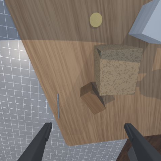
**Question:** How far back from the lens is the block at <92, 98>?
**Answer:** Somewhere near 21 cm.

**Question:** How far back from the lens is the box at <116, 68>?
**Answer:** Somewhere near 13 cm.

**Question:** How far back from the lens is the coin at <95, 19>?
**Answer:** Somewhere near 18 cm.

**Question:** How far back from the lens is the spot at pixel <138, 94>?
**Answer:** Somewhere near 25 cm.

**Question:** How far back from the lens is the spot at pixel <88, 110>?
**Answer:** Somewhere near 27 cm.

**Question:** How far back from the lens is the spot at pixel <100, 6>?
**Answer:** Somewhere near 18 cm.

